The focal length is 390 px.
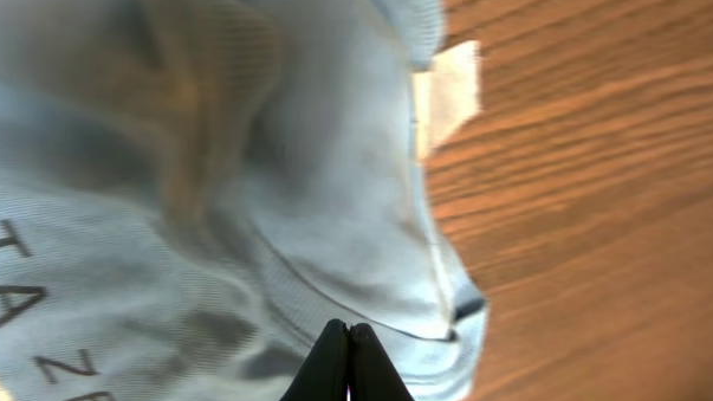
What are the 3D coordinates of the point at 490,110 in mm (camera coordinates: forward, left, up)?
(155, -54, 36)

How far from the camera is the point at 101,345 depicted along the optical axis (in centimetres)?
15.2

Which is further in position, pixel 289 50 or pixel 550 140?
pixel 550 140

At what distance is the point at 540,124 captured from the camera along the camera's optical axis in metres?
0.163

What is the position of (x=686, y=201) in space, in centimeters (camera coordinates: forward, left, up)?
(20.3, -17.4, -0.1)

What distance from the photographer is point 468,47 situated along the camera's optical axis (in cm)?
14.1

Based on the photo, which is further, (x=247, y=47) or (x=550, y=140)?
(x=550, y=140)

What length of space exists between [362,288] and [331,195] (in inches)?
1.82

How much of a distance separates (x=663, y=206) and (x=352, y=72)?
183 mm

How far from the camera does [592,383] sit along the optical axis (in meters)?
0.260

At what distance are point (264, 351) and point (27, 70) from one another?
0.445 ft

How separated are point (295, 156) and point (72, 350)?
119 millimetres

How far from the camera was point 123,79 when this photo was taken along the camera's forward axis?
11.5 centimetres

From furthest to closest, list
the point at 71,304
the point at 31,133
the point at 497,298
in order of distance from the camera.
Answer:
the point at 497,298, the point at 71,304, the point at 31,133

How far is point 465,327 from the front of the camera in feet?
0.656

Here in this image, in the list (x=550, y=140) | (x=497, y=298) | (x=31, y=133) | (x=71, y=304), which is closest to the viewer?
(x=31, y=133)

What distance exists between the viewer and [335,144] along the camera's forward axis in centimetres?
13.7

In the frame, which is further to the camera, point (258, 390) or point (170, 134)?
point (258, 390)

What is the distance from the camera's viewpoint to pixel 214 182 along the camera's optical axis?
0.446 ft

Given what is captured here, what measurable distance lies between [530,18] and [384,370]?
5.37 inches

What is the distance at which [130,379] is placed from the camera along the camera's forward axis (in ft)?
0.529

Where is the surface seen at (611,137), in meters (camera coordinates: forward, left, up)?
(0.174, -0.116, 0.028)

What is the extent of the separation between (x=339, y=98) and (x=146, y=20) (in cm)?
6.2
